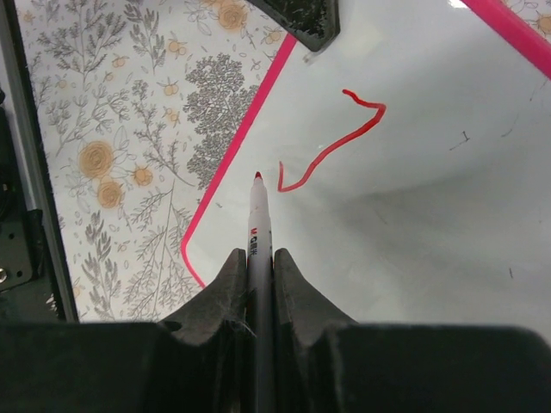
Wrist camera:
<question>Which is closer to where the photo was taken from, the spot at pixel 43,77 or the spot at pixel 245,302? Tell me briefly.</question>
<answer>Going with the spot at pixel 245,302.</answer>
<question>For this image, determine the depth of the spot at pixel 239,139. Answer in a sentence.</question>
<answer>The depth is 21.0 cm.</answer>
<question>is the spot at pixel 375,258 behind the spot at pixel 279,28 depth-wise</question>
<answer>No.</answer>
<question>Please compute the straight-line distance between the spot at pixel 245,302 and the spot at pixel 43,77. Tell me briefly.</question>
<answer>Roughly 42.8 cm in a straight line.</answer>
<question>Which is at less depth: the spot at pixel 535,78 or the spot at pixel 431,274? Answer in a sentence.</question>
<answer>The spot at pixel 535,78 is the nearer one.</answer>
